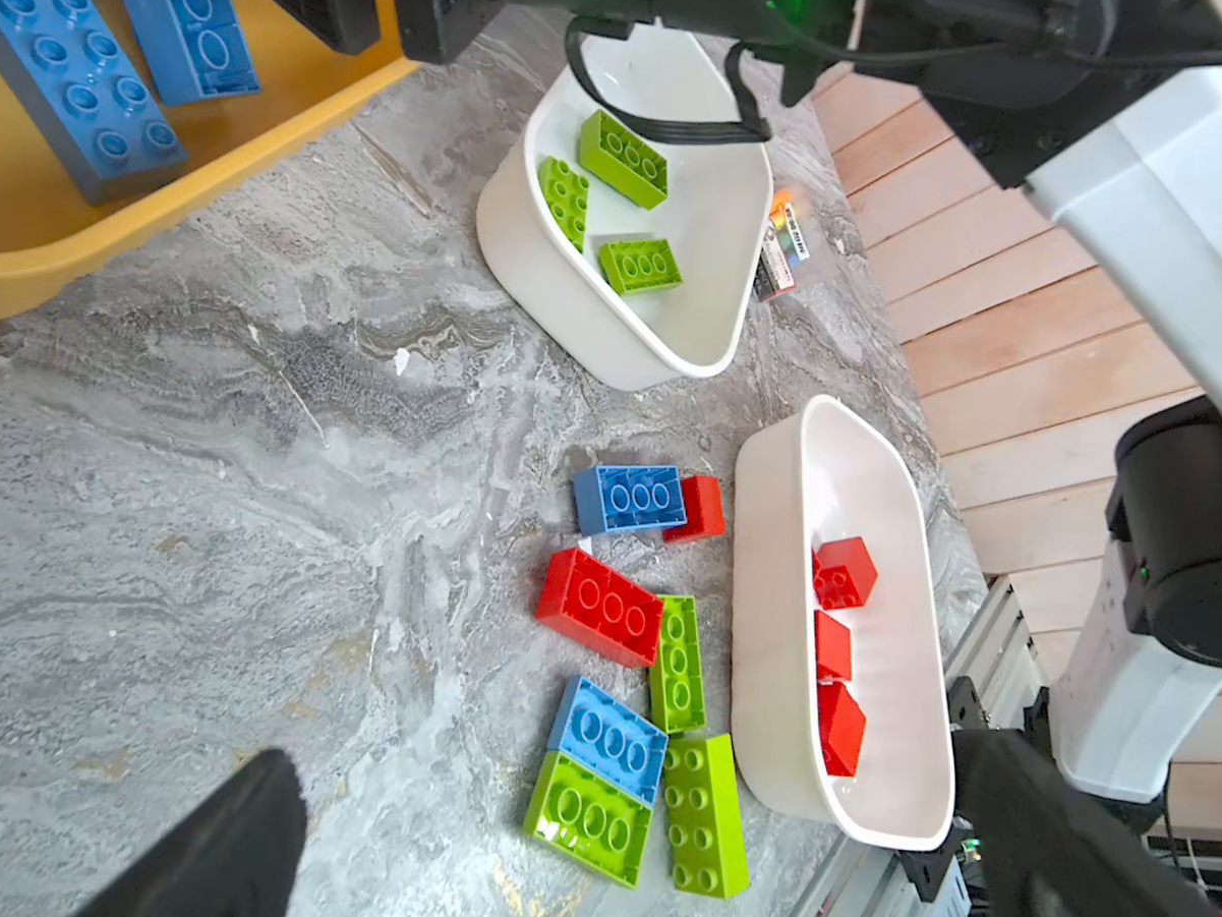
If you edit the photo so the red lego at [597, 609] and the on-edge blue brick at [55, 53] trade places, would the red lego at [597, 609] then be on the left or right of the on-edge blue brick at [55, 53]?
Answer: left
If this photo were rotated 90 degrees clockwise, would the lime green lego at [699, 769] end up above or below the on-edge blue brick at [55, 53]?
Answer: below
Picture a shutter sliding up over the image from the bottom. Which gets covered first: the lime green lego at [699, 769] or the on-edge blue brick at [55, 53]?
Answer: the lime green lego
